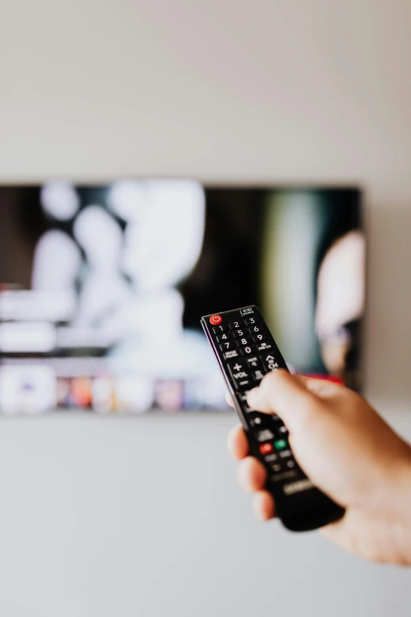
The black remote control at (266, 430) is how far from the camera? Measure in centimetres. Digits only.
60.0
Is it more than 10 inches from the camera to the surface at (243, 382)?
Yes
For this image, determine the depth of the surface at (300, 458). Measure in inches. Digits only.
23.2
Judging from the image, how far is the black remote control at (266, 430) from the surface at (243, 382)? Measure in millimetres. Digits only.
43
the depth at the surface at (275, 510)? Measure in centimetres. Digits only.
56.3
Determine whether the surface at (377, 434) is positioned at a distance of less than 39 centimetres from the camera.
No
